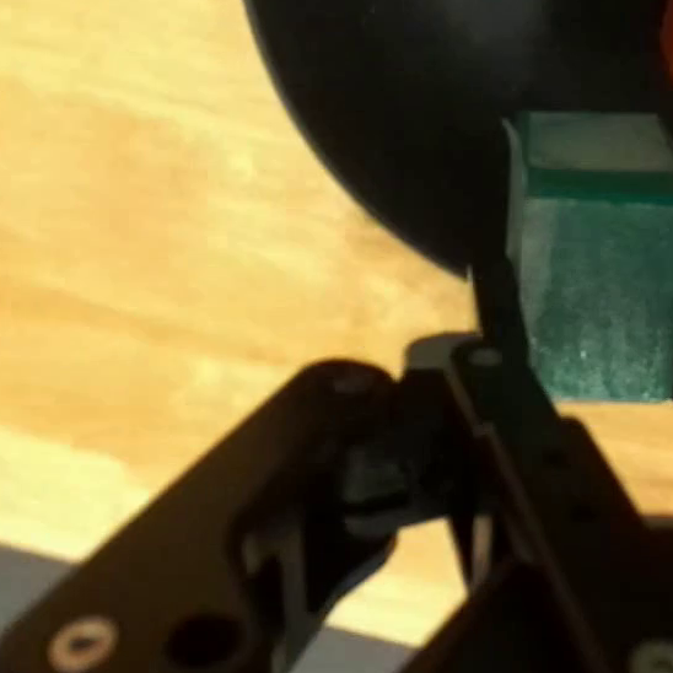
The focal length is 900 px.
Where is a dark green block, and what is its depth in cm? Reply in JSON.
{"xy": [606, 289], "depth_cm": 15.1}
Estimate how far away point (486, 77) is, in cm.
23.8
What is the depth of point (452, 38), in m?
0.232
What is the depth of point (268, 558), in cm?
9.2
